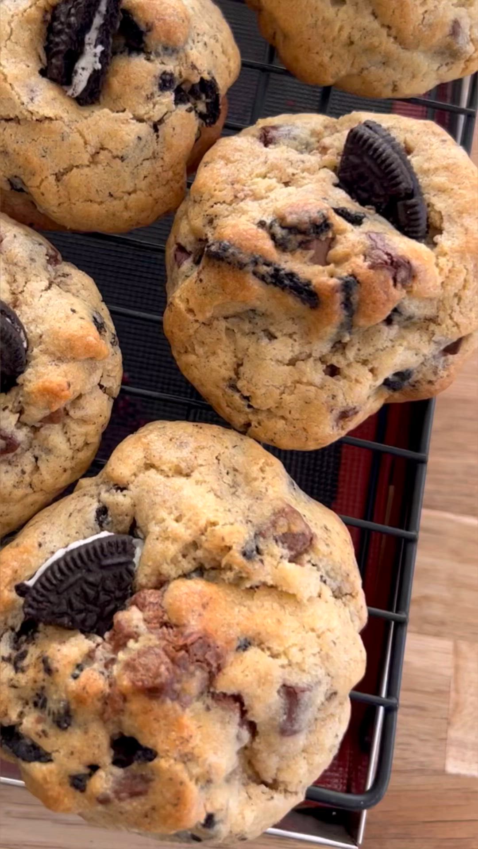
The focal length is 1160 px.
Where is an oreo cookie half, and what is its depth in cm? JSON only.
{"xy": [83, 583], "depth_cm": 30.5}
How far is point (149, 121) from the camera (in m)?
0.340
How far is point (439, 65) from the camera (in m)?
0.368
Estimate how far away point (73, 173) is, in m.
0.342
